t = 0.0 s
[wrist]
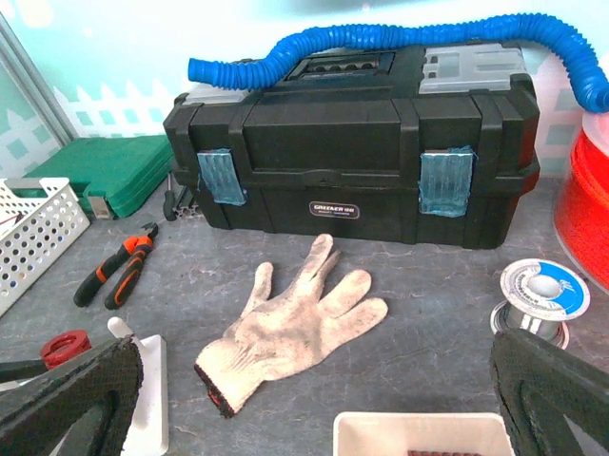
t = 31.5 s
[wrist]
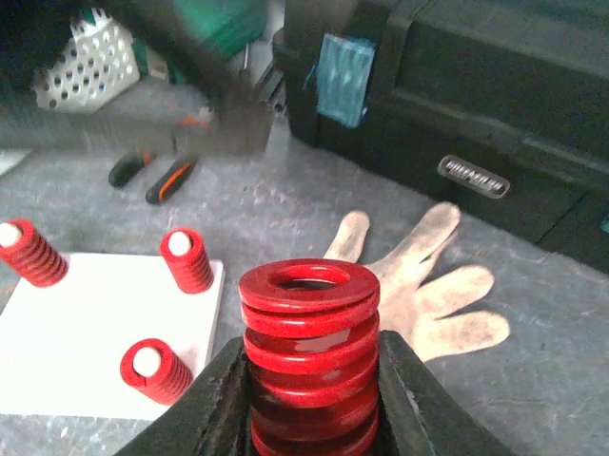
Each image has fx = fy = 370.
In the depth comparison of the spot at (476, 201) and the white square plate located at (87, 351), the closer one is the white square plate located at (87, 351).
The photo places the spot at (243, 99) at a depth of 105 millimeters.
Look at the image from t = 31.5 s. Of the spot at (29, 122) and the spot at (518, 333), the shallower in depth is the spot at (29, 122).
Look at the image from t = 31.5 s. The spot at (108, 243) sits 342 millimeters from the camera.
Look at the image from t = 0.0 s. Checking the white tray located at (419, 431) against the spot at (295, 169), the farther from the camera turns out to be the spot at (295, 169).
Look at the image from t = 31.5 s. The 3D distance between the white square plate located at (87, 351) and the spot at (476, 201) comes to 348 millimeters.
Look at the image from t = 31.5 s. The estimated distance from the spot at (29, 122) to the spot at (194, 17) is 468 millimeters.
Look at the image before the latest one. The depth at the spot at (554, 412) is 79 millimeters.
